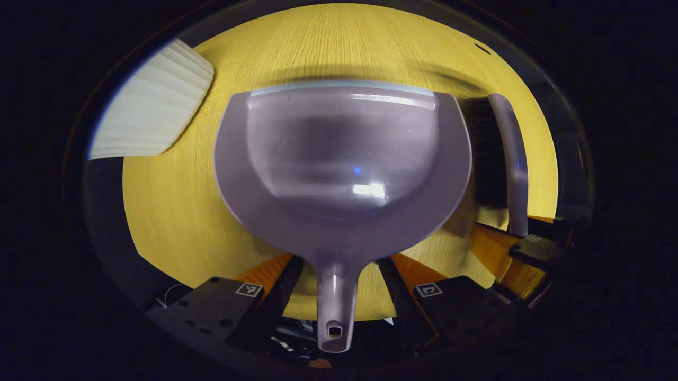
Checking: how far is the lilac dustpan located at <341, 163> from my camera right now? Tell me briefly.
5in or so.
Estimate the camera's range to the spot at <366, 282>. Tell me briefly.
I'd say 6in.
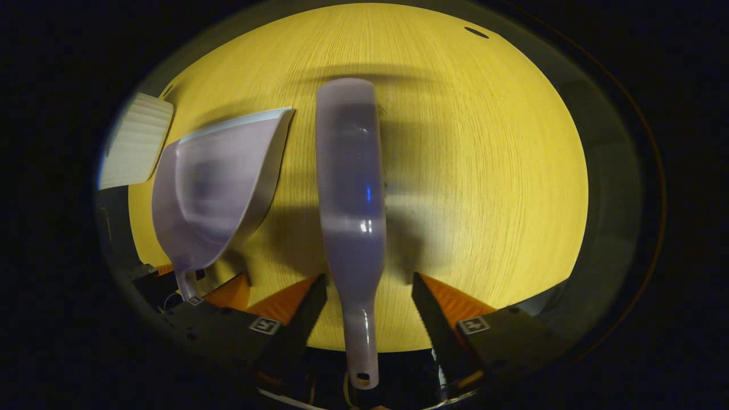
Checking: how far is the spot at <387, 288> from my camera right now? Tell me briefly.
5in or so.
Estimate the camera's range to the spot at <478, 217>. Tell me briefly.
I'd say 5in.
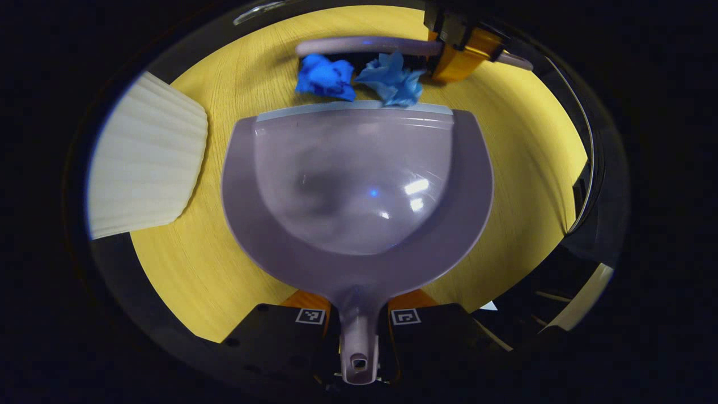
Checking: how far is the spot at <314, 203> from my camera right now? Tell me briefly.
5in or so.
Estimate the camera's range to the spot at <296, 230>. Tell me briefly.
I'd say 5in.
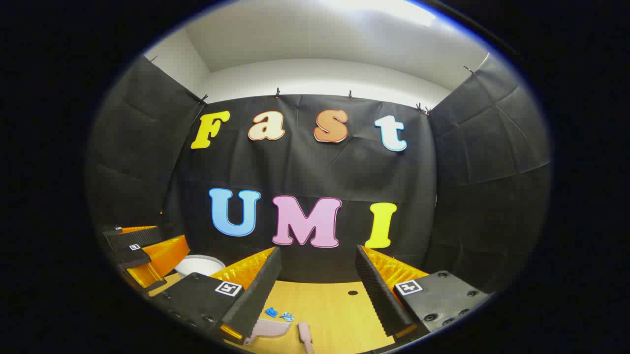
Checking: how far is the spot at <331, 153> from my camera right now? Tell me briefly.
27in or so.
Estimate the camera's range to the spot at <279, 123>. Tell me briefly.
I'd say 28in.
